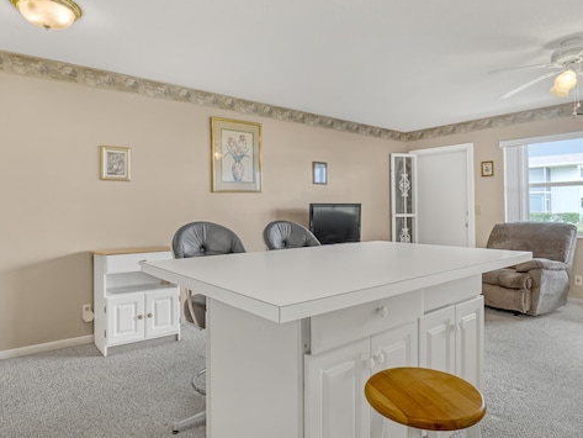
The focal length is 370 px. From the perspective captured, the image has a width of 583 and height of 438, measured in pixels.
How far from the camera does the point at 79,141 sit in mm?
3153

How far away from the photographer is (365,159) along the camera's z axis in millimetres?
5722

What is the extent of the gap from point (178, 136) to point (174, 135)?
4 centimetres

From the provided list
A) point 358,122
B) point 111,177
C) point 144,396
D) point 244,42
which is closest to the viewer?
point 144,396

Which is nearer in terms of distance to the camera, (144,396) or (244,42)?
(144,396)

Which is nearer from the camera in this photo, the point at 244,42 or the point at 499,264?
the point at 499,264

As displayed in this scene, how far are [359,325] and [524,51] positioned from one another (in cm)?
296

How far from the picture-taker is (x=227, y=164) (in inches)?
162

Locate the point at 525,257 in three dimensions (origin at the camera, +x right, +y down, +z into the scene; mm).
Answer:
(1197, 195, 1947)

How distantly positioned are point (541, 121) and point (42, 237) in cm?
587

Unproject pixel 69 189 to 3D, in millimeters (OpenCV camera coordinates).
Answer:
(-1945, -260, 3105)

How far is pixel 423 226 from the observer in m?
6.32

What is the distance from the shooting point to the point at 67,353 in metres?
2.96

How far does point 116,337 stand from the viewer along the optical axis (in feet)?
9.73

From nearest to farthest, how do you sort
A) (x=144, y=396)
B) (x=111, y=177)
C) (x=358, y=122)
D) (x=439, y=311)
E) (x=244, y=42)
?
(x=439, y=311) < (x=144, y=396) < (x=244, y=42) < (x=111, y=177) < (x=358, y=122)

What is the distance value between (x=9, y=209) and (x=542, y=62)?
4654 mm

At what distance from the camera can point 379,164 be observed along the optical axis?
5943 millimetres

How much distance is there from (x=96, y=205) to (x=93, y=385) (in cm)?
157

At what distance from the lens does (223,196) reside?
13.4 feet

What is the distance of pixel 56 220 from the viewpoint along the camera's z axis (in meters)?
3.04

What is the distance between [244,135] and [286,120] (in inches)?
27.6

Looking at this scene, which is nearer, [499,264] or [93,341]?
[499,264]

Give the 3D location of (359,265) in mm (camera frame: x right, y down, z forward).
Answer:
(294, 206, 1633)
